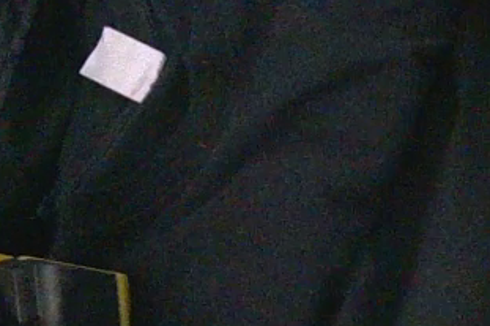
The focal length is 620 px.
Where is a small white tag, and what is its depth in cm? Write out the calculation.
Position in the image: (122, 63)
Edges: (111, 90), (136, 39)
Size in the image = sqrt((136 - 111)**2 + (90 - 39)**2) = 57 px
Real size ~ 3.2 cm
Distance from the camera = focal length * real size / size in the image = 620 * 3.2 / 57 = 34.8 cm
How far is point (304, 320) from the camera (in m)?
0.275
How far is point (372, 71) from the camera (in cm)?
28.6
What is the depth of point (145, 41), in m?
0.350
